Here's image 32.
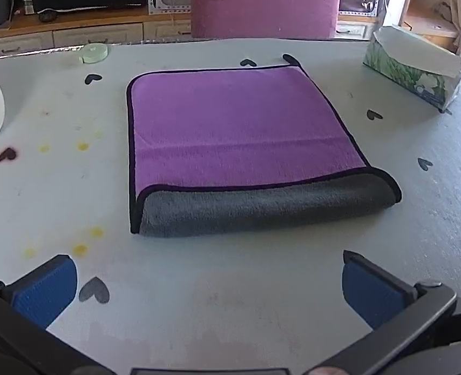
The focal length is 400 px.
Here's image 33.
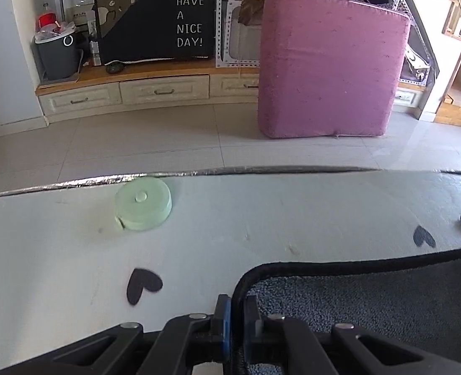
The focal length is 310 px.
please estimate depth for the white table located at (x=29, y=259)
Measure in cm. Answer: 22.1 cm
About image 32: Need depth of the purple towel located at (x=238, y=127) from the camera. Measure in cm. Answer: 51.7 cm
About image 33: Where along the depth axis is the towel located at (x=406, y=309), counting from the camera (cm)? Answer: 19.5 cm
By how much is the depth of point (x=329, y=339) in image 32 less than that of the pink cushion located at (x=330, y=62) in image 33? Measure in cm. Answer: 99.5 cm
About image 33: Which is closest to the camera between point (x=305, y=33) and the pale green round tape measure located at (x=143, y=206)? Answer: the pale green round tape measure located at (x=143, y=206)
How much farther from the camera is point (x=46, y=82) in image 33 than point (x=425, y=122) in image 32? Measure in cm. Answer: 91.8 cm
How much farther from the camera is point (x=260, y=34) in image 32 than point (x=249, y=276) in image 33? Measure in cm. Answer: 162.6 cm
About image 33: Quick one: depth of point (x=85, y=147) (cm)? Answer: 147.4 cm
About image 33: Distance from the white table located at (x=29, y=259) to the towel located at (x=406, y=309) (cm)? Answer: 30.8 cm
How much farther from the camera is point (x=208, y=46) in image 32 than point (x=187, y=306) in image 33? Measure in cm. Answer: 47.2 cm
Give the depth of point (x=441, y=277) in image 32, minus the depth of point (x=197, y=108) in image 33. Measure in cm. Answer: -133.8 cm
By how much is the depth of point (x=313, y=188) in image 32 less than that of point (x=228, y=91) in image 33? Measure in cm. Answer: 124.1 cm
